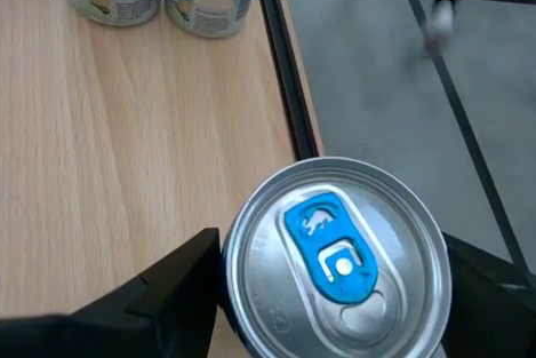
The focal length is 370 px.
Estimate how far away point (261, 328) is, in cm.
7.9
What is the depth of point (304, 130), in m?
0.25
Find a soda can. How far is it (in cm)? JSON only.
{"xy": [337, 272], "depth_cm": 8.3}
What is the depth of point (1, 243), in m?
0.18
